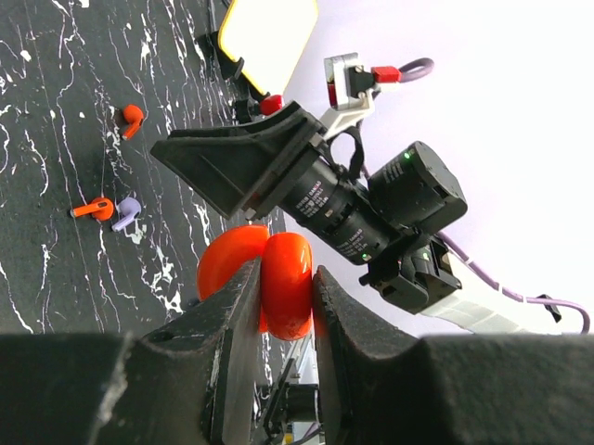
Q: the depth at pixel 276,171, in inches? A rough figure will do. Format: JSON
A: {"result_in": 11}
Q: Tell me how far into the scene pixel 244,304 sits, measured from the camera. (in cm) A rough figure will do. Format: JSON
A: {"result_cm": 10}
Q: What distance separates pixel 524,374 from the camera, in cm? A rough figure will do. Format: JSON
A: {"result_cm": 3}
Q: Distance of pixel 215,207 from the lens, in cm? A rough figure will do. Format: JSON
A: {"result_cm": 28}
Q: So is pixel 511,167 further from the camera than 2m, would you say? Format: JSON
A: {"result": false}
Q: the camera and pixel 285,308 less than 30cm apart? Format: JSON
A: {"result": true}
